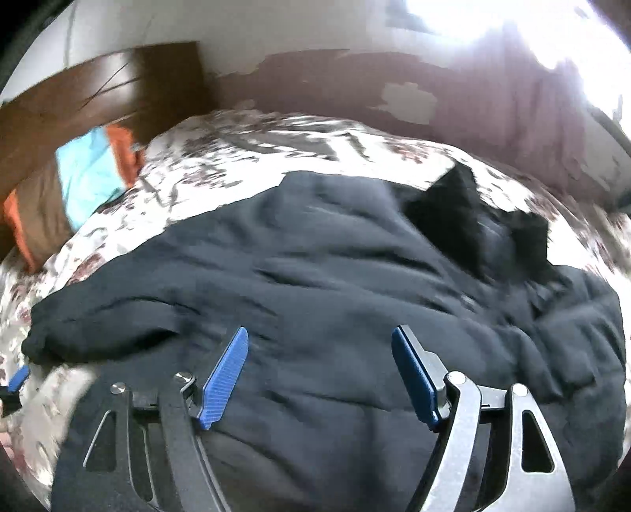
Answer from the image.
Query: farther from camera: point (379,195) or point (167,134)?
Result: point (167,134)
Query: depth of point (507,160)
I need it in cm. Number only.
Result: 66.9
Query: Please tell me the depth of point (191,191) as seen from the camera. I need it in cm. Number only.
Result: 52.5
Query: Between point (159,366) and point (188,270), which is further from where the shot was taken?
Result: point (188,270)
